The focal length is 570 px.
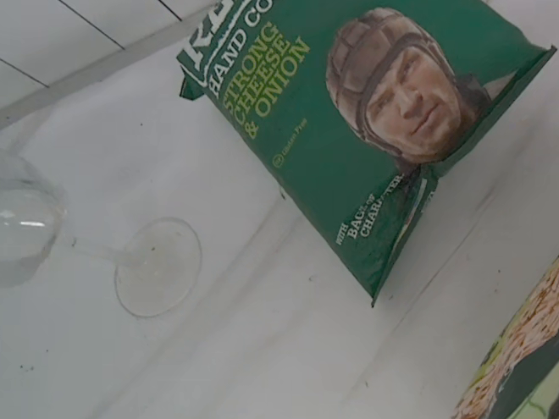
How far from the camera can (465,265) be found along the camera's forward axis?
34.6 centimetres

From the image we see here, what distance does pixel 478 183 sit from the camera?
1.161 feet

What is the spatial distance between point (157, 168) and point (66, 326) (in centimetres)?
12.0

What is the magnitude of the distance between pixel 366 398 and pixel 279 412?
0.190 ft

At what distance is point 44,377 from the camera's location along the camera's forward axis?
0.479 m

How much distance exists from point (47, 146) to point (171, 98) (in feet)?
0.359

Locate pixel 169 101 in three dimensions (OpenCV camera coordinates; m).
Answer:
(-0.076, -0.080, 0.496)

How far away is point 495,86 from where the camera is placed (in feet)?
0.955

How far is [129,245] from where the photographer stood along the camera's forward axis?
474 millimetres

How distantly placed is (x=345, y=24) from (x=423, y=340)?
0.615 feet

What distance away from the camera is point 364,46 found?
337 mm

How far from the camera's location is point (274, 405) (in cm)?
38.7

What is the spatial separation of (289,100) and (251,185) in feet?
0.294

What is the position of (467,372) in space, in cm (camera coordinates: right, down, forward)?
(11.2, 9.3, 32.9)

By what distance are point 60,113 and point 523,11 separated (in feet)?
1.241

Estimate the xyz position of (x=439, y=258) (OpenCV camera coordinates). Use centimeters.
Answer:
(10.2, 3.0, 35.5)

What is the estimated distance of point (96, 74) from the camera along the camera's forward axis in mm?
533

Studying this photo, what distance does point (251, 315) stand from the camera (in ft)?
1.349
